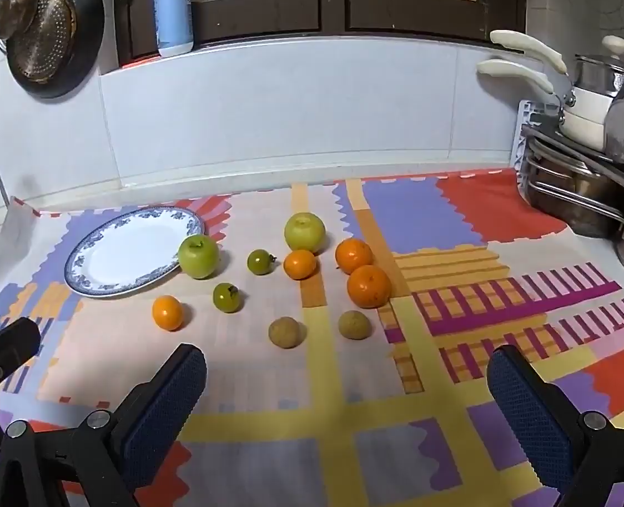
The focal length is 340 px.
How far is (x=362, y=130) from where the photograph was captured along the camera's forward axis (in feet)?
1.708

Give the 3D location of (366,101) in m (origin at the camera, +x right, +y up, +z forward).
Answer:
(0.081, 0.237, 0.492)

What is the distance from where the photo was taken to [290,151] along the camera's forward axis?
1.752 ft

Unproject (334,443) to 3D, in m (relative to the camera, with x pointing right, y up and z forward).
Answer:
(0.013, -0.134, 0.214)

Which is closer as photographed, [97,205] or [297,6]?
[297,6]

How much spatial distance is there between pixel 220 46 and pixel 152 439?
515 millimetres

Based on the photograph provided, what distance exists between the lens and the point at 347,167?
0.540 m

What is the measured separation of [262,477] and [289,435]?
0.130 ft

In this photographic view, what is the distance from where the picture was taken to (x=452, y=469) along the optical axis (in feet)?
0.599

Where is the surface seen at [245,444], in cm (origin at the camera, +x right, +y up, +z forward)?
(-5.1, -13.8, 21.7)

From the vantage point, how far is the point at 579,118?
35.3 cm

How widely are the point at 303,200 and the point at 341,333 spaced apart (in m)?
0.275

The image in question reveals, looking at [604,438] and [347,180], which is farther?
[347,180]

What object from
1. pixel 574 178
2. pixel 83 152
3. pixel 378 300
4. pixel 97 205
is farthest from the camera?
pixel 97 205

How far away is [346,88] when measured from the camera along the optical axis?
0.479m

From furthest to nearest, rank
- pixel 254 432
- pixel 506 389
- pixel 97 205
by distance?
pixel 97 205
pixel 254 432
pixel 506 389

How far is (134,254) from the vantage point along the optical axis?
0.431m

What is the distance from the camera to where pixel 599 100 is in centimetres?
31.4

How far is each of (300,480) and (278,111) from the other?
1.573 ft

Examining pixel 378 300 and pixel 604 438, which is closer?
pixel 604 438

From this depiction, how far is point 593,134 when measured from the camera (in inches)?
13.29

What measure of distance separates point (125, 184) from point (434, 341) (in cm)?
54.9

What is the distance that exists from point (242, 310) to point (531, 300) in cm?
30.5
